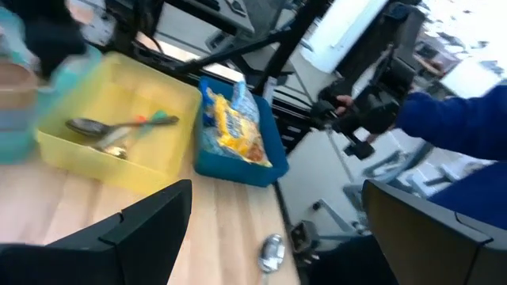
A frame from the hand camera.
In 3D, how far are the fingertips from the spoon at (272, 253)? 34.5 centimetres
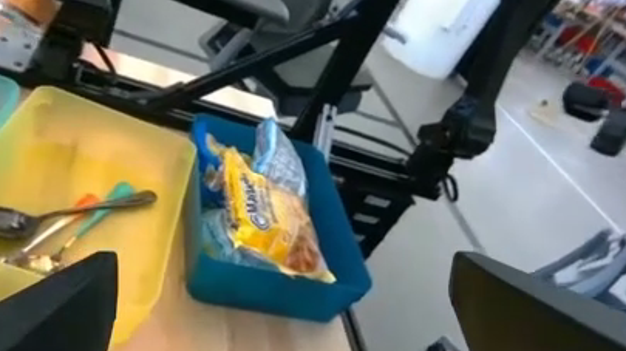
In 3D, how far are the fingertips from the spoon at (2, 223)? 38.9 centimetres
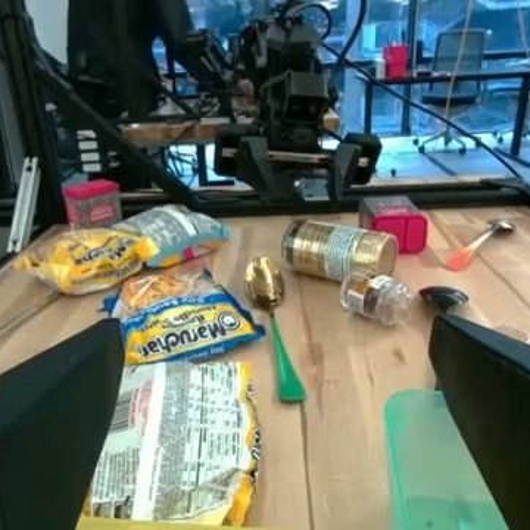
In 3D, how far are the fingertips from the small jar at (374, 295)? 33.0 centimetres
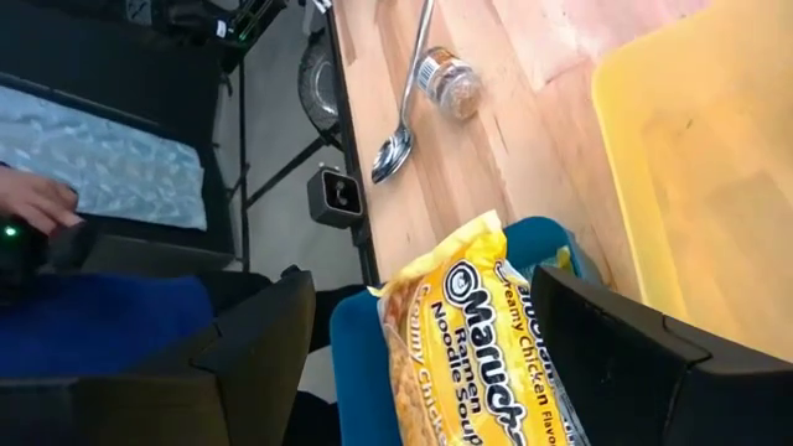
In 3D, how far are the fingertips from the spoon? 28.0 centimetres
